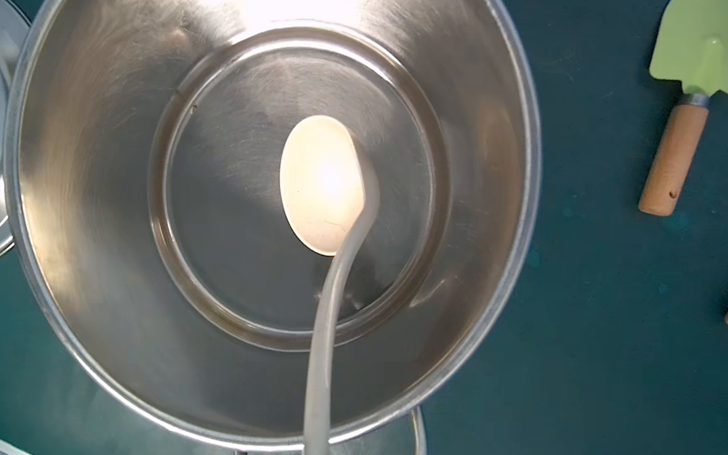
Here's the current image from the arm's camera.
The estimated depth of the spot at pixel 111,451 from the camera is 13.7 inches.
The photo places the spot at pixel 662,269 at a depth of 15.4 inches.
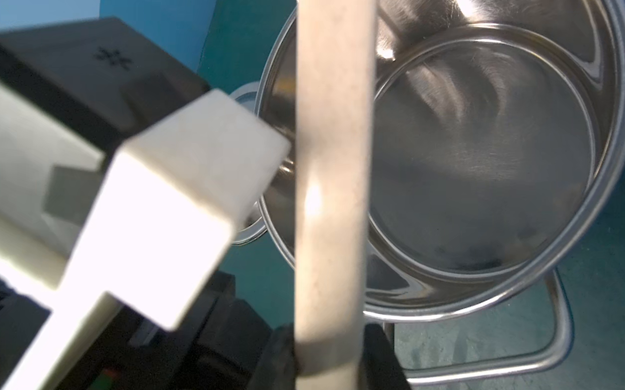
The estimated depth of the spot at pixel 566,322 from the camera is 6.0 inches.
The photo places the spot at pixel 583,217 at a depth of 6.0 inches.
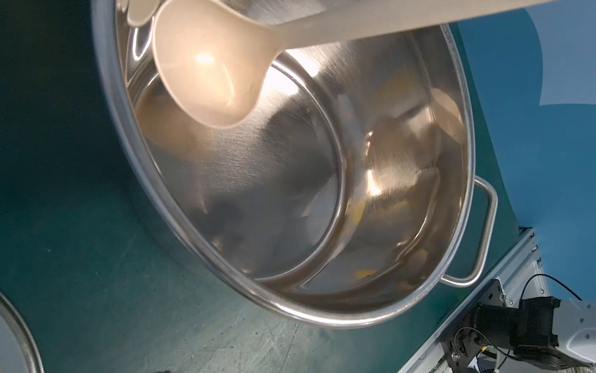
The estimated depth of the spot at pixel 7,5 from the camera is 9.3 inches.
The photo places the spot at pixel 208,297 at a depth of 10.7 inches.
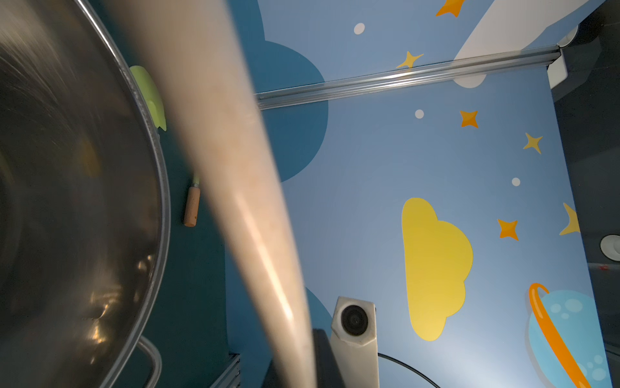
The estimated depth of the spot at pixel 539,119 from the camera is 22.4 inches.
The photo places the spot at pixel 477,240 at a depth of 22.2 inches.
